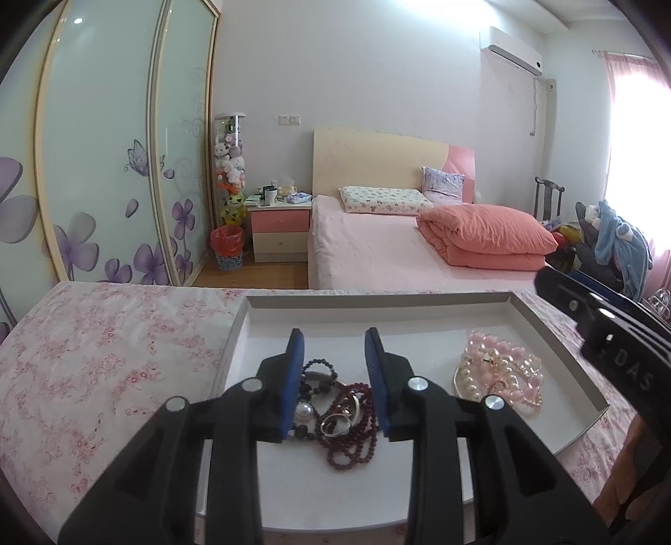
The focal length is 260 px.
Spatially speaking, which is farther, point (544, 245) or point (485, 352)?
point (544, 245)

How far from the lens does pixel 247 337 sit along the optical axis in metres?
0.236

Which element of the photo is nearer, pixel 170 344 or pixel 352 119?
pixel 170 344

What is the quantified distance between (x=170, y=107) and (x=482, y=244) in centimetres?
185.8

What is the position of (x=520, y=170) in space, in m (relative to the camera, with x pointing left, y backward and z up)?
(-2.028, -2.109, 1.122)

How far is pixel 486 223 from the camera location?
103.8cm

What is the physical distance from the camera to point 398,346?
0.238 m

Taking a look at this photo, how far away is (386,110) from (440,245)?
134.9 cm

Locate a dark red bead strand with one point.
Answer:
[347, 436]

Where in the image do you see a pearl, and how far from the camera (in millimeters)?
[302, 412], 162 millimeters

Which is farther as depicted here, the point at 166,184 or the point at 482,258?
the point at 166,184

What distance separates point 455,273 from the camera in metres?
1.052

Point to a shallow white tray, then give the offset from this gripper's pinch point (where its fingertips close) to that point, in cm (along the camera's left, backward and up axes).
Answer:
(377, 303), offset (-4.5, -13.2, 0.4)

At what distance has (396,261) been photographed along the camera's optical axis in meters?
1.118

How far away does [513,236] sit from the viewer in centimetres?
100.5

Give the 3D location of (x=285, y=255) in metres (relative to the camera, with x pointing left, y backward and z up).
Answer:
(0.371, -1.942, 0.141)

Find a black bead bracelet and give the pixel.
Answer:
(318,369)

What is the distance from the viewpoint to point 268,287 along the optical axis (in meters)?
1.663

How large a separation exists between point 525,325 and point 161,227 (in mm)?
1596

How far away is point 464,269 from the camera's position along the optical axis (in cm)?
108.1

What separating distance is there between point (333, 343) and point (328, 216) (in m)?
1.422
